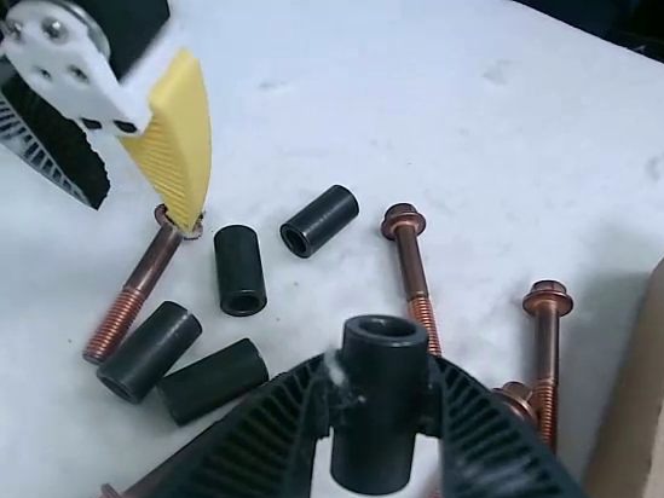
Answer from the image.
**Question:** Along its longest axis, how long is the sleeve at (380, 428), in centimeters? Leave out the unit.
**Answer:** 4.2

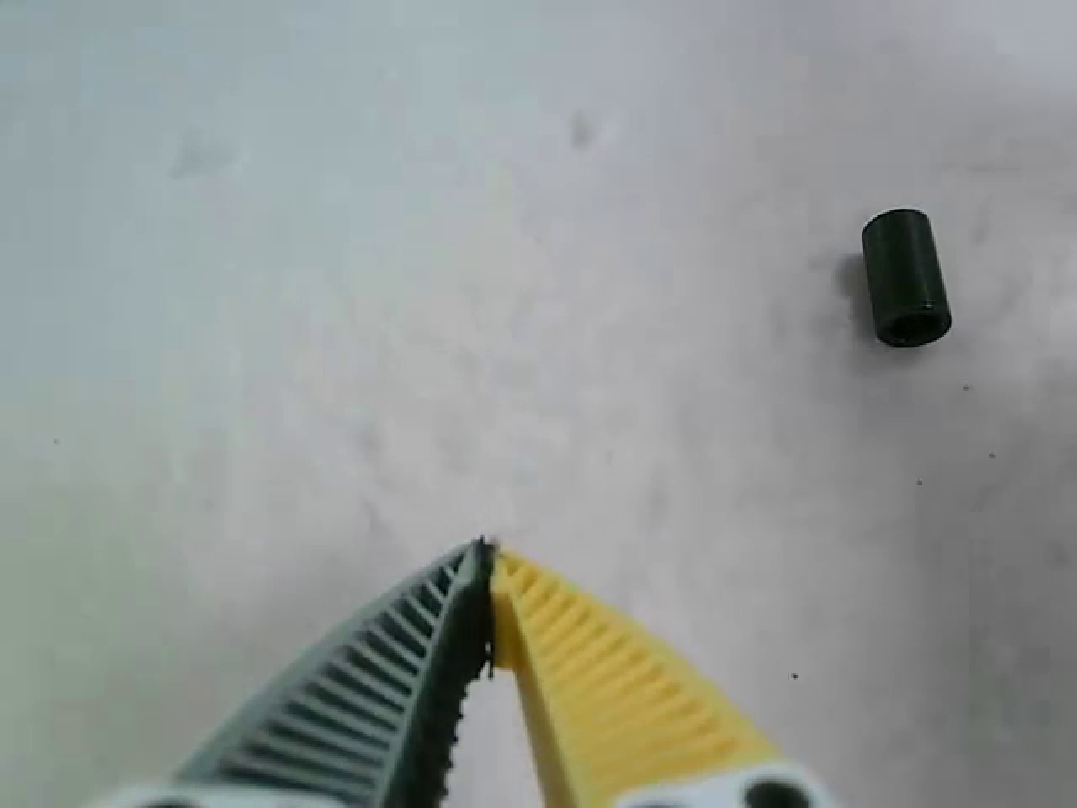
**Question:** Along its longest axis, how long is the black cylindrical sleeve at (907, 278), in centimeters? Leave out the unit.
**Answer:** 3.9

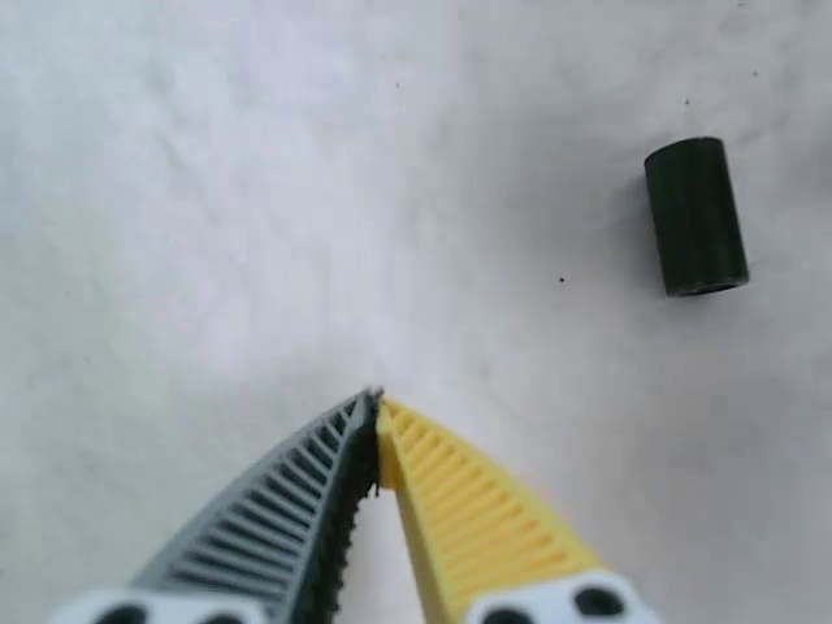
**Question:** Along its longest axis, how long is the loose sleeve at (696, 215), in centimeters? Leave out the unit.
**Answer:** 3.8

